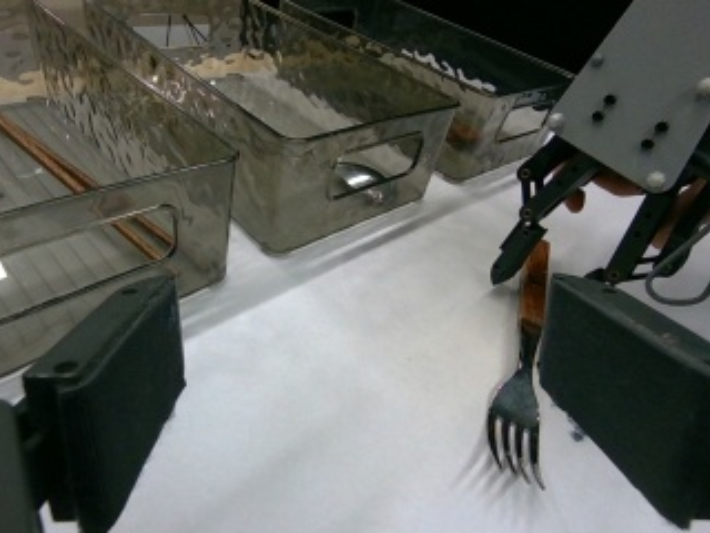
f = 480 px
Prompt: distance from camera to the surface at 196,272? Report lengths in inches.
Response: 9.3 in

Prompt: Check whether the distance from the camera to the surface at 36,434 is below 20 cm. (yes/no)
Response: yes

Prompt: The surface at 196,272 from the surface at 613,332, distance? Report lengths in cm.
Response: 20.0 cm

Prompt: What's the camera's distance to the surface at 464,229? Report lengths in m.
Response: 0.355 m

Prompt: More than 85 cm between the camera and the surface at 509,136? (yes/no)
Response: no

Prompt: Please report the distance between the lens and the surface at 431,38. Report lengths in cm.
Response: 54.2 cm

